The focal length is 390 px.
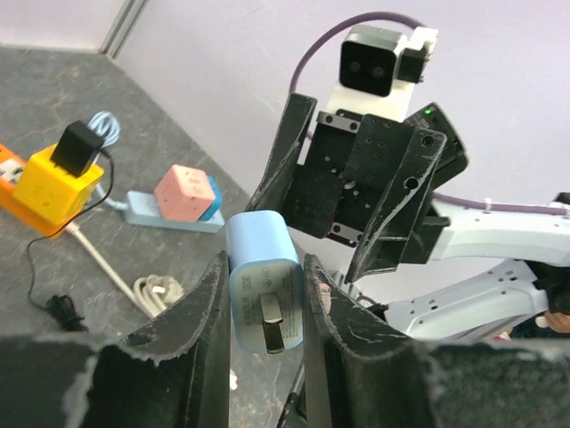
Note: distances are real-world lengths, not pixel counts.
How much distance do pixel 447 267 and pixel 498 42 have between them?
0.44 meters

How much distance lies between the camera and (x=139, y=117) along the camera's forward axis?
0.75m

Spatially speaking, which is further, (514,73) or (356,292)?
(356,292)

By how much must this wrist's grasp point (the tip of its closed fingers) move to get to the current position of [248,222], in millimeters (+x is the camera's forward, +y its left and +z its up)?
(9, 9, 16)

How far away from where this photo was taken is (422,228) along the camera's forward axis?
38.4 cm

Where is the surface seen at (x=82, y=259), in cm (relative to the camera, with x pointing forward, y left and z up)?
(45.7, 24.6, -5.6)

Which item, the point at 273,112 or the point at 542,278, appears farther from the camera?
the point at 273,112

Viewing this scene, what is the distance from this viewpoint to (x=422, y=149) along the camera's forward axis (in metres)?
0.26

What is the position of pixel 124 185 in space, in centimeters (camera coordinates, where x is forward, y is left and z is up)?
(59.4, 25.2, 4.4)

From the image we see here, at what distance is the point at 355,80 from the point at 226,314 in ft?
0.80

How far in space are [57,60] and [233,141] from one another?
0.37 m

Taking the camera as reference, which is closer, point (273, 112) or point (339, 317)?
point (339, 317)

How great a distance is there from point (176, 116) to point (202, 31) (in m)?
0.19

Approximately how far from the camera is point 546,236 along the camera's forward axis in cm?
41.9

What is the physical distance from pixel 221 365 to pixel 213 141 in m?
0.82

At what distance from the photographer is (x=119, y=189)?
1.902 feet

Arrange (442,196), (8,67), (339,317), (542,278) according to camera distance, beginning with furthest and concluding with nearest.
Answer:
(8,67) → (542,278) → (442,196) → (339,317)

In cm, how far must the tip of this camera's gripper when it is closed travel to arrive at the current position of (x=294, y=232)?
70.9

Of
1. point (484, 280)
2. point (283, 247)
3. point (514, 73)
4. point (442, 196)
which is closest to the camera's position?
point (283, 247)

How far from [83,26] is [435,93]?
70.1 centimetres

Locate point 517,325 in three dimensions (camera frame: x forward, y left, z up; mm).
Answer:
(619, -371, -178)

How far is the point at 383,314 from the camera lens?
556 mm

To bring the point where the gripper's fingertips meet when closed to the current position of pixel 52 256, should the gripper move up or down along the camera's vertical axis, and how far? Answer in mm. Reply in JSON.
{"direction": "down", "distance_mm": 30}

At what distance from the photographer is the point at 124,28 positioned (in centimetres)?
83.1

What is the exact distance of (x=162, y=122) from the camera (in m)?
0.80

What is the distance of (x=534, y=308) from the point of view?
473 millimetres

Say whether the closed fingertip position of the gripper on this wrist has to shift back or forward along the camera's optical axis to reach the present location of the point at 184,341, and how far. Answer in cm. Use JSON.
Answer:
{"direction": "back", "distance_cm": 7.8}
